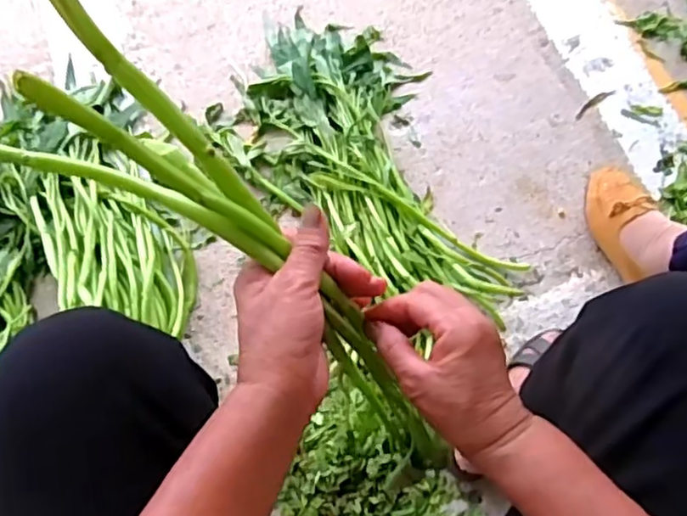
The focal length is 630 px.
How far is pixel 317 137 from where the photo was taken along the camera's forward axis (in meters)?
0.907

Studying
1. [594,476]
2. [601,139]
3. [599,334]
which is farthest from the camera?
[601,139]

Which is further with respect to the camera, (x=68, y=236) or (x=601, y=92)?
(x=601, y=92)

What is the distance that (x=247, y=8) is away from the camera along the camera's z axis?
104.9 cm

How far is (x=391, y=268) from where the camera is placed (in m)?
0.841

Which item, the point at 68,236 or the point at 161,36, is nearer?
the point at 68,236

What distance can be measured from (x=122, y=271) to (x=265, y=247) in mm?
475

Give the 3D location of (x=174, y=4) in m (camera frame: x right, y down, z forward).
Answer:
(-0.276, -0.415, 1.053)

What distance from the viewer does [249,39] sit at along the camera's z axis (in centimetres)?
102.1

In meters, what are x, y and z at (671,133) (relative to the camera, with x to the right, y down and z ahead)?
(0.488, -0.185, 0.925)

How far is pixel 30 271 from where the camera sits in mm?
860

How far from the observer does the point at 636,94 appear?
3.118ft

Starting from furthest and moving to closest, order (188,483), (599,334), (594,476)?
(599,334) → (594,476) → (188,483)

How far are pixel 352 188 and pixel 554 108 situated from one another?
343 mm

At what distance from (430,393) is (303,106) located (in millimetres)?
644

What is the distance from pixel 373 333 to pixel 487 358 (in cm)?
7.7

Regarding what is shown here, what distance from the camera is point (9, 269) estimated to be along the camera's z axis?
84.1 cm

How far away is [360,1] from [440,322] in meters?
0.819

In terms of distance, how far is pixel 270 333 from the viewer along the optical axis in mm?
339

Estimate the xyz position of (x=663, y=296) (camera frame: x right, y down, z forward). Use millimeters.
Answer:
(222, 27, 429)

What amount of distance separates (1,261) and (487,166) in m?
0.678

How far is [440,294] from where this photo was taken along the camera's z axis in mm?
405

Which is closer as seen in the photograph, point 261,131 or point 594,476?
point 594,476
